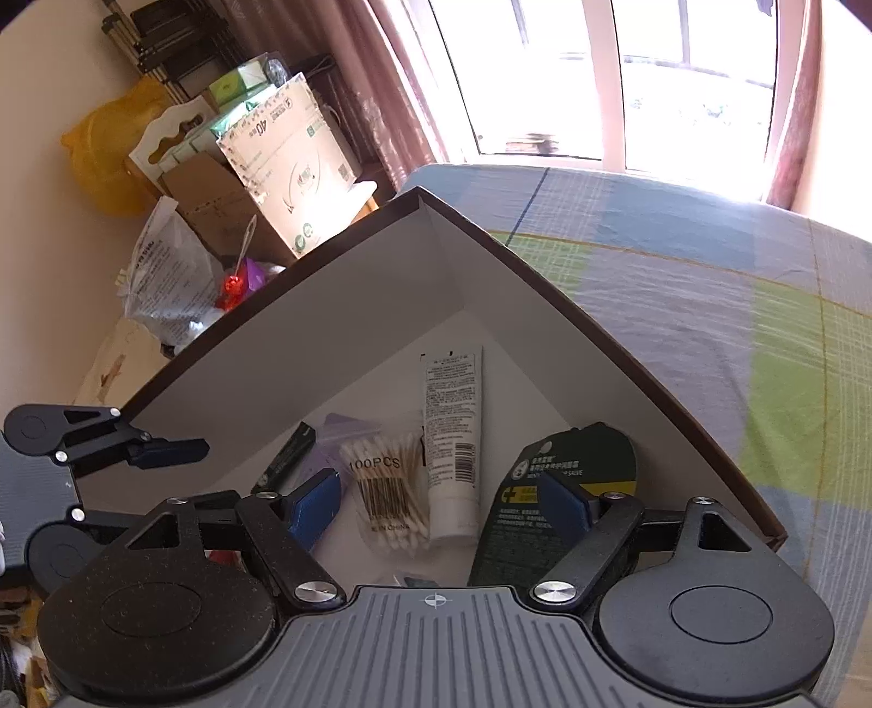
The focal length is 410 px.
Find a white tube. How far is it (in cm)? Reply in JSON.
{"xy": [452, 379], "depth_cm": 28.1}
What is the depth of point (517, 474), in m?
0.223
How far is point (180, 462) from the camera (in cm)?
21.9
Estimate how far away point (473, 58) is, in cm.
121.1
